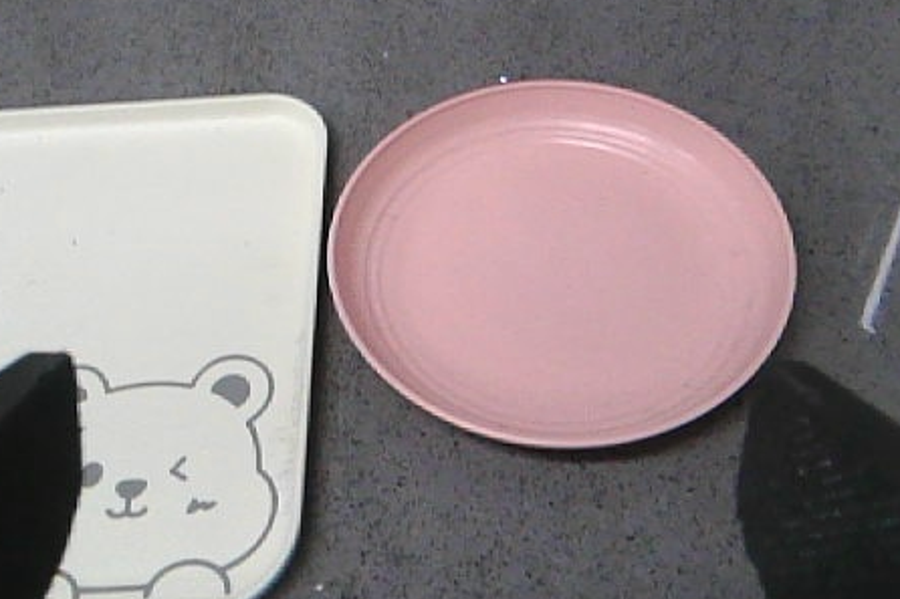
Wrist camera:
**Question:** How far does the camera sit from the pink plate at [564, 261] in cm? Roughly is fine. Digits only.
**Answer:** 46

**Question:** Is the pink plate at [564, 261] to your left, gripper-wise?
**Answer:** no

